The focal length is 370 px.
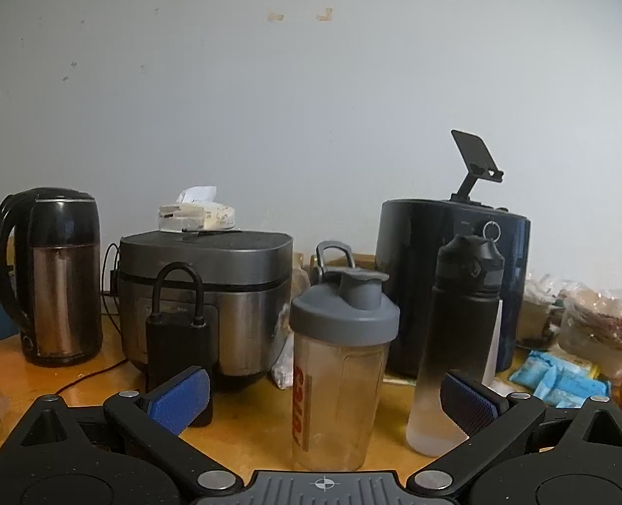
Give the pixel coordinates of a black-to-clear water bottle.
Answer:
(454, 349)

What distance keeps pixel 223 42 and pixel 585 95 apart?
1.196 m

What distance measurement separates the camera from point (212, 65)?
2.943ft

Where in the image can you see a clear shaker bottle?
[341,374]

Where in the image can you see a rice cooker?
(209,299)

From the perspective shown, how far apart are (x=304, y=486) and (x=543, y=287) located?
2.690 feet

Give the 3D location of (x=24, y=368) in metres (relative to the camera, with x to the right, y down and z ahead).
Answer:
(-0.455, 0.167, 0.424)

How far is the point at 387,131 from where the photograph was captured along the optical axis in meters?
0.938

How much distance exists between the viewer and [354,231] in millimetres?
964

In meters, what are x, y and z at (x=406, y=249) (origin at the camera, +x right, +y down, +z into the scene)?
(0.154, -0.006, 0.581)

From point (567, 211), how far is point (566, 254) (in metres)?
0.142

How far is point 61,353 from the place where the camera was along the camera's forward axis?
462 millimetres

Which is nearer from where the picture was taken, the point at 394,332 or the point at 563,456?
the point at 563,456

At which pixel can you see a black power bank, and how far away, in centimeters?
(178, 343), 36.3 centimeters

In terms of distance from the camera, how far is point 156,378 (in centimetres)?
36.4

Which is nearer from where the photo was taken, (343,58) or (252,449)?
(252,449)

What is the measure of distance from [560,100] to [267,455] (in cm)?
128.6

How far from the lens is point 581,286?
0.619 meters

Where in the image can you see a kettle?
(55,275)

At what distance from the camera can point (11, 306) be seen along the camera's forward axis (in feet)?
1.305

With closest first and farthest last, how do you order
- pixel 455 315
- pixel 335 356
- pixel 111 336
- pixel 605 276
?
pixel 335 356 < pixel 455 315 < pixel 111 336 < pixel 605 276

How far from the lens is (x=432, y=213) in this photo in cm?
53.9
